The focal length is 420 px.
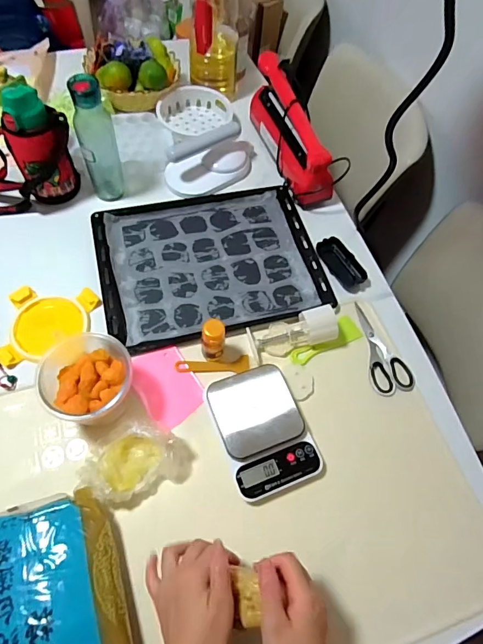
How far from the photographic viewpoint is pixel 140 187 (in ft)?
2.89

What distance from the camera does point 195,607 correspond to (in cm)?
42.6

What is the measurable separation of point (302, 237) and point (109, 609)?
2.137 feet

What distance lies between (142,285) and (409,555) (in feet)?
1.94

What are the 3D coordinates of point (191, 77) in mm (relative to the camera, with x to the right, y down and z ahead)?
(-118, -572, 993)

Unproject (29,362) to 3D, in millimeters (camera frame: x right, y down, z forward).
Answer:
(-335, 65, 670)

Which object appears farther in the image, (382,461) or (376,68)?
(376,68)

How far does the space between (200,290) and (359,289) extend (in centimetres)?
29.6

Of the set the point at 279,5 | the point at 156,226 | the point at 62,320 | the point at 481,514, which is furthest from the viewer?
the point at 279,5

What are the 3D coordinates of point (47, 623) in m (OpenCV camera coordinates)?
(-0.214, 0.334, 0.469)

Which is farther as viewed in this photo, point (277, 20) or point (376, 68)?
point (277, 20)

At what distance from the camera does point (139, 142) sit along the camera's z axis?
35.73 inches

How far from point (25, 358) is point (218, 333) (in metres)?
0.31

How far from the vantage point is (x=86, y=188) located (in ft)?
2.81

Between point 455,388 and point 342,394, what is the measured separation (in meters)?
0.36

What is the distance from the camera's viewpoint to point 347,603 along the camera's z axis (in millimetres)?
560

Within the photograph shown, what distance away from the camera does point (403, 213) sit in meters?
1.12

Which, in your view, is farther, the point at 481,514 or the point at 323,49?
the point at 323,49

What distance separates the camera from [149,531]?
0.58 meters

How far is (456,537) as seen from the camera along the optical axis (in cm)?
59.9

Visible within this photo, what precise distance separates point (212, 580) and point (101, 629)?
0.524 ft

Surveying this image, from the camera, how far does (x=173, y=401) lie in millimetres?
663

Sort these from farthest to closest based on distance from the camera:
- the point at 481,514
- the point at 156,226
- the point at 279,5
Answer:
the point at 279,5 > the point at 156,226 > the point at 481,514
